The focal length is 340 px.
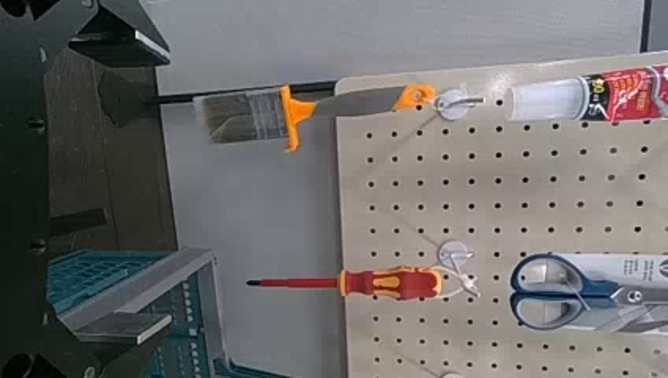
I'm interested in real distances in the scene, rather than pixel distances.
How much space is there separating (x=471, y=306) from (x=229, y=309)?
0.34 meters

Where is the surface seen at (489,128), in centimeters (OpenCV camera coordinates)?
(17.2, -7.3, 38.3)

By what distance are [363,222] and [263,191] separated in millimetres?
148

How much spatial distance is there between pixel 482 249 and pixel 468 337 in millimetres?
115

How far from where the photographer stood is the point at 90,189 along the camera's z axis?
37.7 cm

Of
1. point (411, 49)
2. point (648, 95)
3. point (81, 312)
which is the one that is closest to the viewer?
point (81, 312)

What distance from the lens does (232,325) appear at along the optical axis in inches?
20.46

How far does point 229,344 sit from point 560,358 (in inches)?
17.80

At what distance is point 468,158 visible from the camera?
391 millimetres

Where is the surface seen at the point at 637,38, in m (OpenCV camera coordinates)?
(0.343, -0.176, 0.387)

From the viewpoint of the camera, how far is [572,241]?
38.5cm

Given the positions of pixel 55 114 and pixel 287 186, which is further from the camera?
pixel 287 186

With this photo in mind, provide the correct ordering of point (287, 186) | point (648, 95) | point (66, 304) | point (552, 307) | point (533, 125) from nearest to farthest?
point (66, 304)
point (648, 95)
point (552, 307)
point (533, 125)
point (287, 186)

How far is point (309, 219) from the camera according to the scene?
471 millimetres

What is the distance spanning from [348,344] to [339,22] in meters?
0.41

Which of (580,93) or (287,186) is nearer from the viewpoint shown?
(580,93)

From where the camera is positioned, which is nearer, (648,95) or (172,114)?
(648,95)

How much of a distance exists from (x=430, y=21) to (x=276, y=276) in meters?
0.39

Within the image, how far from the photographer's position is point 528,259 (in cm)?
31.8

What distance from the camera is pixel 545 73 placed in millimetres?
367

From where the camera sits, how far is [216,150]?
0.48 meters

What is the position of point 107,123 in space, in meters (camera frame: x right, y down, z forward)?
(-0.269, -0.082, 0.400)

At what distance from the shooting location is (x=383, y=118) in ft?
1.32
